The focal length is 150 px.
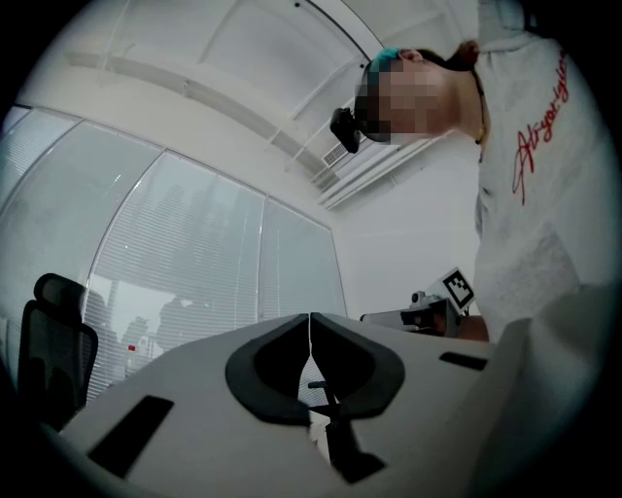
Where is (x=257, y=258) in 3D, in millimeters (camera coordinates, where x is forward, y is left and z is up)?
(1140, 432, -93)

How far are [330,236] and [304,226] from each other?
502mm

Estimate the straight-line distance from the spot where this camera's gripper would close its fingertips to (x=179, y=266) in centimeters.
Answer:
101.0

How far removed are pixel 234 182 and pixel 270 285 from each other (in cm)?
103.0

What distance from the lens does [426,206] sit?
1.492 meters

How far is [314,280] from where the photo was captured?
149.7 centimetres

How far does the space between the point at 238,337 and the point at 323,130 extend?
8.047ft

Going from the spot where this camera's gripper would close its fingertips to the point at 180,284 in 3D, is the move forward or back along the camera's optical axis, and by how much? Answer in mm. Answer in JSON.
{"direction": "forward", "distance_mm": 573}

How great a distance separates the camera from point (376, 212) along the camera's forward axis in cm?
195.3

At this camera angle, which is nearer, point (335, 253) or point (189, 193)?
point (189, 193)

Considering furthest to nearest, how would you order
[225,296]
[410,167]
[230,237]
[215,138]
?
[410,167]
[215,138]
[230,237]
[225,296]

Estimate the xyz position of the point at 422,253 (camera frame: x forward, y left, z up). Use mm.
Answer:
(1408, -1247, -75)

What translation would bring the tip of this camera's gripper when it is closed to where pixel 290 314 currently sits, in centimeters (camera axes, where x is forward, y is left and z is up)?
(102.6, 17.7, -50.7)

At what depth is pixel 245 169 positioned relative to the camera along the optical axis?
1411 millimetres

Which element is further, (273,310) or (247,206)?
(247,206)

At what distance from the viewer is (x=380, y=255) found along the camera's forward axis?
174.0 cm

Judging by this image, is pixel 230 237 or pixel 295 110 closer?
pixel 230 237

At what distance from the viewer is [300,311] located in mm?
1220

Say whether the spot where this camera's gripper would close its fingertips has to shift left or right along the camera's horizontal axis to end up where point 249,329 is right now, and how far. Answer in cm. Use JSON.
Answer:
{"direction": "left", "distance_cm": 4.7}

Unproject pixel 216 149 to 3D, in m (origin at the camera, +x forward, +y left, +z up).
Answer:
(1.209, 0.986, 1.019)

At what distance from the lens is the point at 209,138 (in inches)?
46.42

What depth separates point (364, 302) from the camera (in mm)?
1680

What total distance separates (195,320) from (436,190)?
2.621 m

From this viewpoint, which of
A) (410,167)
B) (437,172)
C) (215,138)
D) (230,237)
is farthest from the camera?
(410,167)

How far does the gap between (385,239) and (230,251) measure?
1.722 meters

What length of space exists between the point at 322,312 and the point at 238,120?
2.716 m

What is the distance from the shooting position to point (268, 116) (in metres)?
1.498
